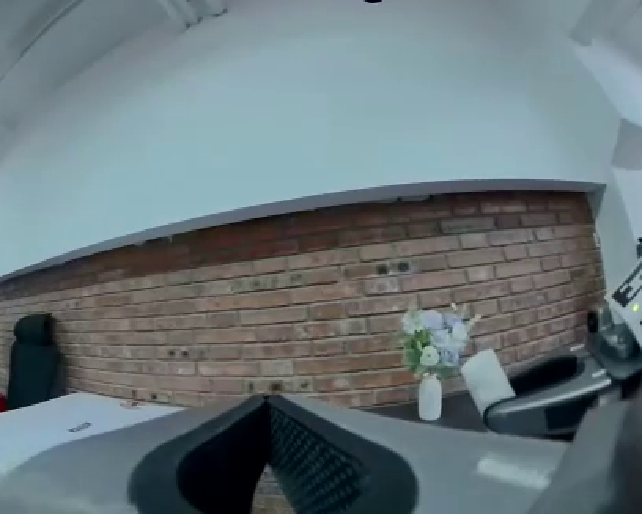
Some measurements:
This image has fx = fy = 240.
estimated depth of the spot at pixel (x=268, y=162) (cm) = 72.2
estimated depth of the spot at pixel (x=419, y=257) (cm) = 80.2
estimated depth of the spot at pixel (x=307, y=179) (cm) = 70.9
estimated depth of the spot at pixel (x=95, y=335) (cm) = 71.4
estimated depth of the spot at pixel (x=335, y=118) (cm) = 74.9
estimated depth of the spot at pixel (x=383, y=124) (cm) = 74.4
